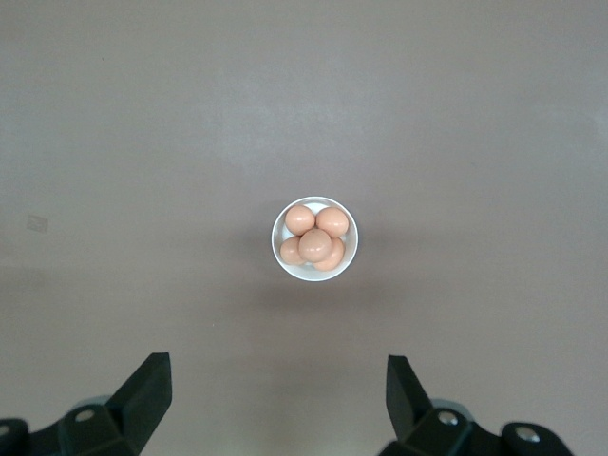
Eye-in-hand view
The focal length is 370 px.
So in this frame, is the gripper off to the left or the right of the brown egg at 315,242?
Left.
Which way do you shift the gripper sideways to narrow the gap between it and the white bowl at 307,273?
Right.
